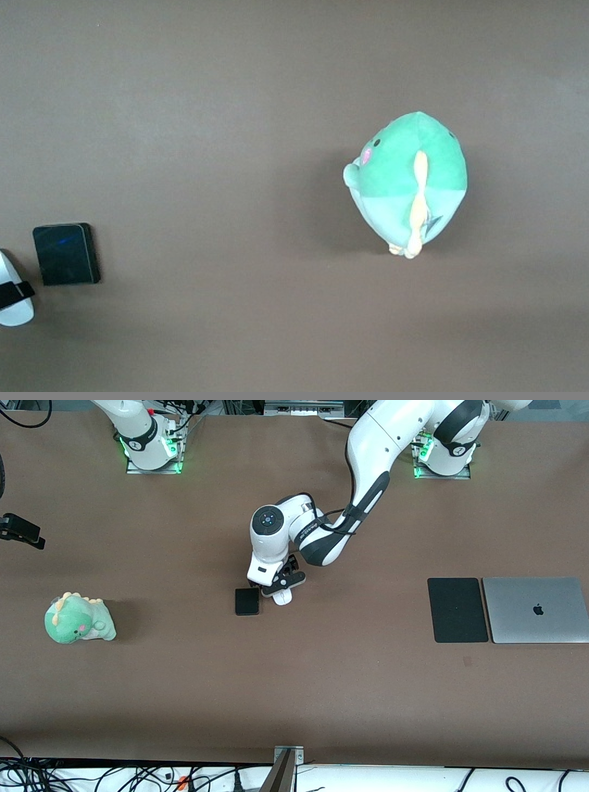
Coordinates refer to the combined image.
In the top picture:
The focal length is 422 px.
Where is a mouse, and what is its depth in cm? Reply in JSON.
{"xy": [7, 301], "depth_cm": 56.1}
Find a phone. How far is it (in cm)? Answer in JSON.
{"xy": [66, 254], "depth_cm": 56.9}
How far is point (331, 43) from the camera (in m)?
0.516
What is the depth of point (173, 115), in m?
0.541
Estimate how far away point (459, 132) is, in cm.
53.1
